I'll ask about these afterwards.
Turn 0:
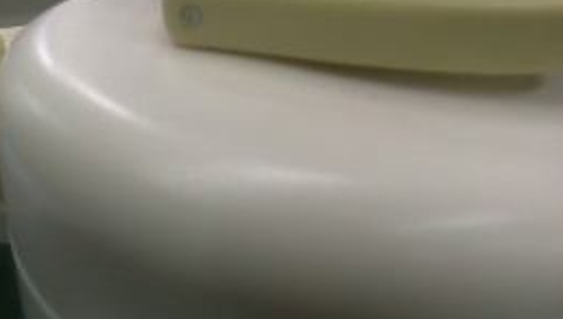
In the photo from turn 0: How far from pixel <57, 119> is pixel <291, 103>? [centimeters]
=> 2.4 cm
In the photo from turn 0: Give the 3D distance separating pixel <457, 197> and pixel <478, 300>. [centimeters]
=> 0.9 cm
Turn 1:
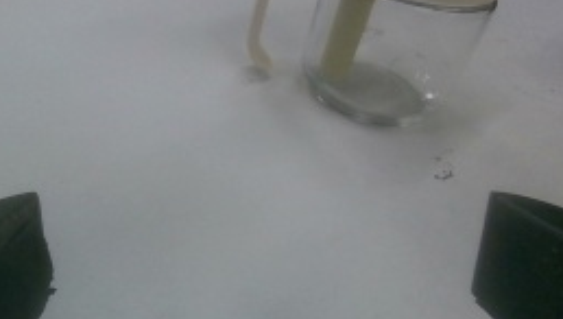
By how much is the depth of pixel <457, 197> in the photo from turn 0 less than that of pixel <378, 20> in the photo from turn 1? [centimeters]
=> 18.9 cm
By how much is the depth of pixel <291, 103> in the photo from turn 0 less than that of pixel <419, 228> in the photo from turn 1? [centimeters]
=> 16.5 cm
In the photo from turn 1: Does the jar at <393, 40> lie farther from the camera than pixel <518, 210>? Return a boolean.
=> true
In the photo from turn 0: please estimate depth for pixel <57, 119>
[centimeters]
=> 4.5 cm
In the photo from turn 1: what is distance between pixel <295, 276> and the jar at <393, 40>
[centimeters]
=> 12.5 cm
